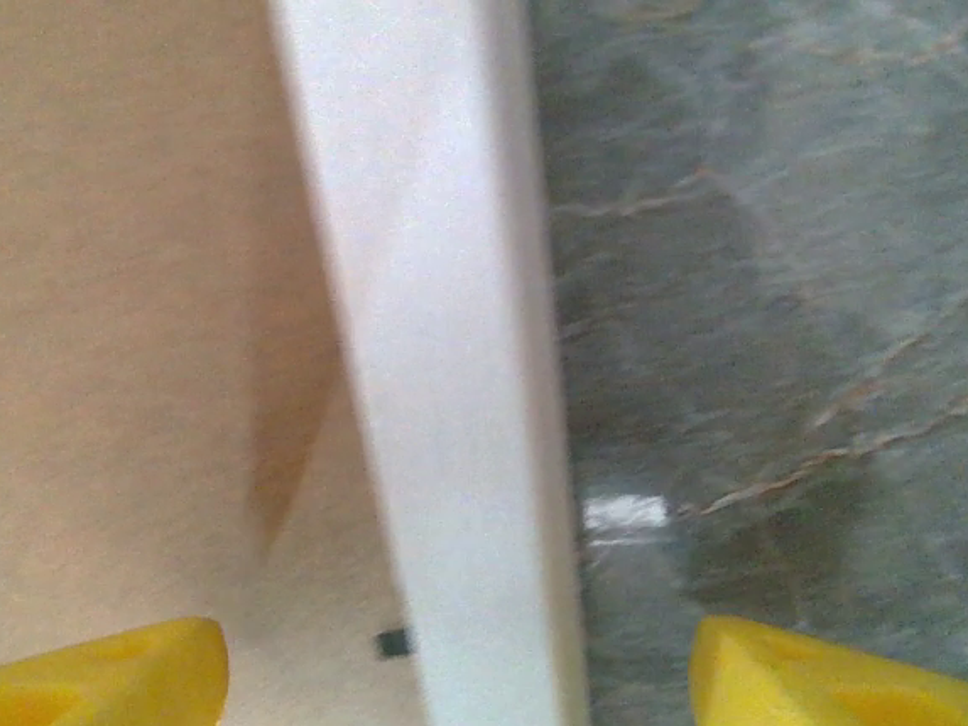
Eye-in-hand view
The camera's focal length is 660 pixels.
**Question:** What side-to-side motion aligns the claw with the board seen at (90, 303) (inches)? Count left as positive.
**Answer:** 2

